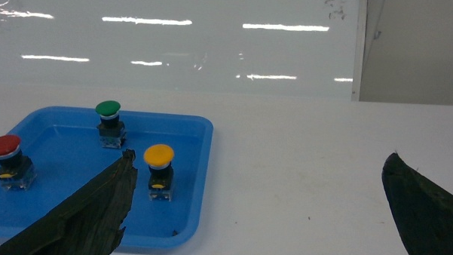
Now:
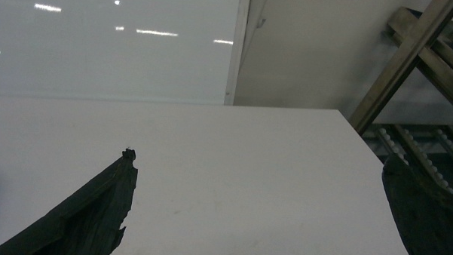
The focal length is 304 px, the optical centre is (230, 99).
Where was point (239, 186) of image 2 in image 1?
[368, 150]
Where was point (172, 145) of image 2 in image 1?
[314, 123]
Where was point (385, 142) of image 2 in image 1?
out of view
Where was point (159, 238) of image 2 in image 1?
[311, 169]
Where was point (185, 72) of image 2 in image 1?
[319, 76]
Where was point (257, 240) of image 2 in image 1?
hidden
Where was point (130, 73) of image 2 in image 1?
[280, 78]
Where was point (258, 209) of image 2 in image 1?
hidden
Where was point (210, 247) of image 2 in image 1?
[348, 179]
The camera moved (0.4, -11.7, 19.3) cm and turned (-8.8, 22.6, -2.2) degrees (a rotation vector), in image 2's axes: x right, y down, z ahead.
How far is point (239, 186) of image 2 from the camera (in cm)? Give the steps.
In image 1: (368, 150)
Lens distortion: small
Without the rotation = (368, 150) rotated by (8.8, -22.6, 2.2) degrees = (238, 102)
Shift in y = 102 - 186 = -84 px
Pixels from centre = 102 - 99 = 3 px
Depth = (focal length * move down - pixels from centre * move ahead) / shift = (304 * (-11.7) - 3 * 19.3) / (-84) = (-3556.8 - 57.9) / (-84) = -3614.7 / (-84) = 43.0 cm
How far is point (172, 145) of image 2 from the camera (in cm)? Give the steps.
In image 1: (314, 123)
Lens distortion: small
Without the rotation = (314, 123) rotated by (8.8, -22.6, 2.2) degrees = (192, 76)
Shift in y = 76 - 145 = -69 px
Pixels from centre = 76 - 99 = -23 px
Depth = (focal length * move down - pixels from centre * move ahead) / shift = (304 * (-11.7) - (-23) * 19.3) / (-69) = (-3556.8 - (-443.9)) / (-69) = -3112.9 / (-69) = 45.1 cm
